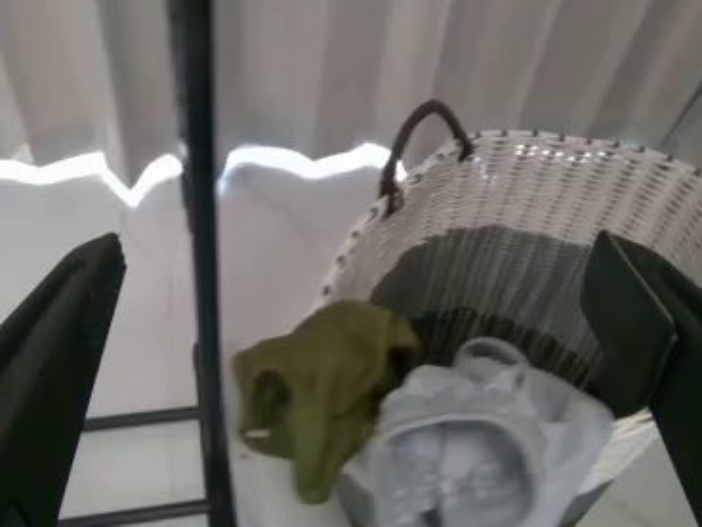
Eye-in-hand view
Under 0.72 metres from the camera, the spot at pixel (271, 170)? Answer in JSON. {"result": false}
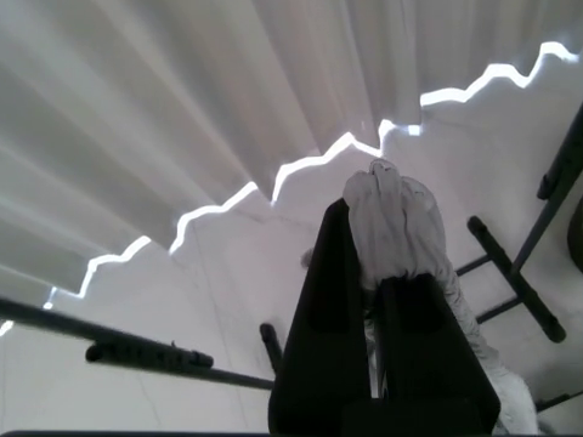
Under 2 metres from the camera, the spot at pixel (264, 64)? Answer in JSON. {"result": true}
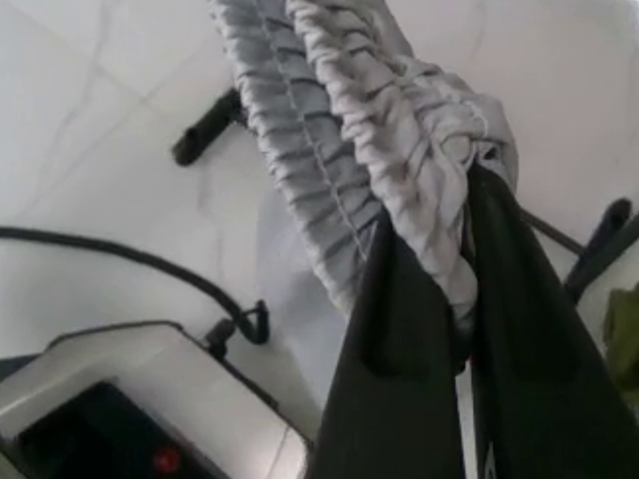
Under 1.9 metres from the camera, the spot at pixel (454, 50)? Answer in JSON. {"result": true}
